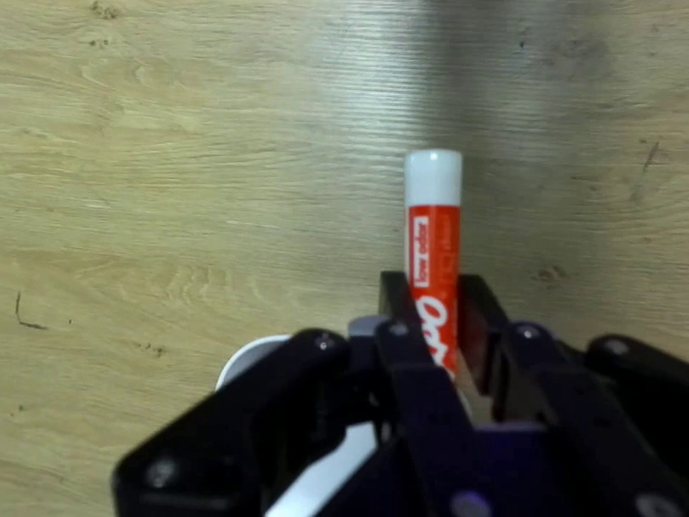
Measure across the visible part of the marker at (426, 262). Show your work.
Real span: about 1.7 cm
Edge pixels: (405, 262), (458, 263)
Apparent span = sqrt((458 - 405)^2 + (263 - 262)^2) = 53 px
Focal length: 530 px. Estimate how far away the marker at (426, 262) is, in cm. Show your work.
Depth = focal length * real span / apparent span = 530 * 1.7 / 53 = 17.0 cm
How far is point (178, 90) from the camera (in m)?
0.427
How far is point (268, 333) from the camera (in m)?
0.417
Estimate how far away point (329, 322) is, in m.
0.409
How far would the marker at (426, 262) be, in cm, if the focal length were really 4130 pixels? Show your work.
Depth = focal length * real span / apparent span = 4130 * 1.7 / 53 = 132.5 cm
